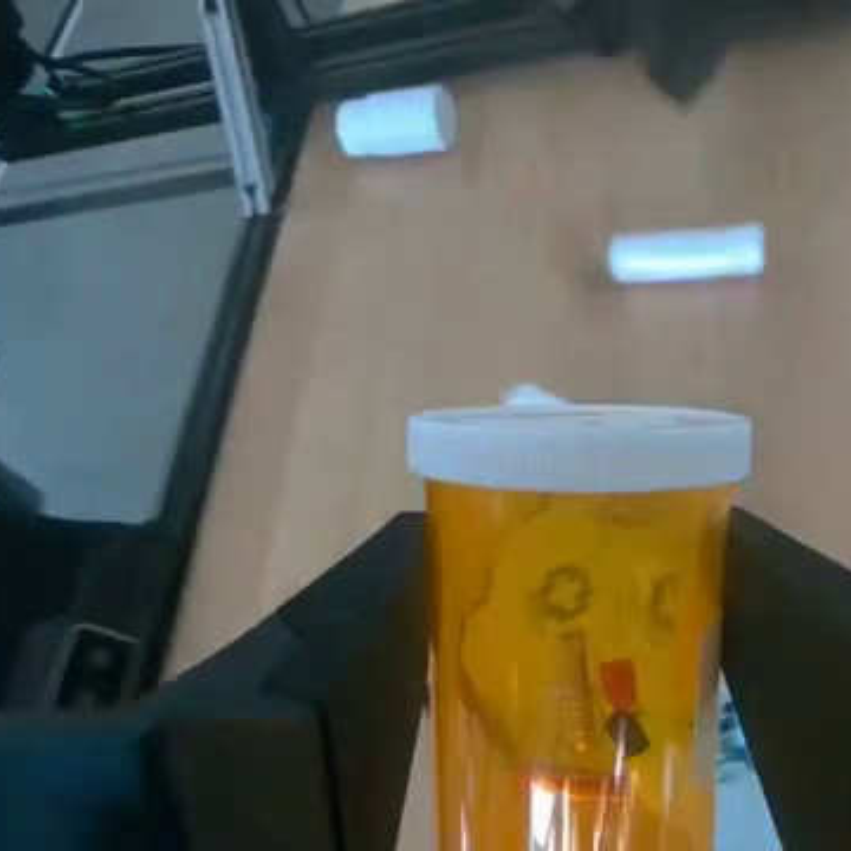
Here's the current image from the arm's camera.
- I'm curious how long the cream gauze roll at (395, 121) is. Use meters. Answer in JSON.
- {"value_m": 0.077}
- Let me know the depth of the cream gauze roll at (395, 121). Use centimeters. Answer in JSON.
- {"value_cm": 48.2}
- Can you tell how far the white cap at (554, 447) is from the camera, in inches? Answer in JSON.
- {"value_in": 3.4}
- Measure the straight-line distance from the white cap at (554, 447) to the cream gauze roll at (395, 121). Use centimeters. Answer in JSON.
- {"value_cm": 44.5}
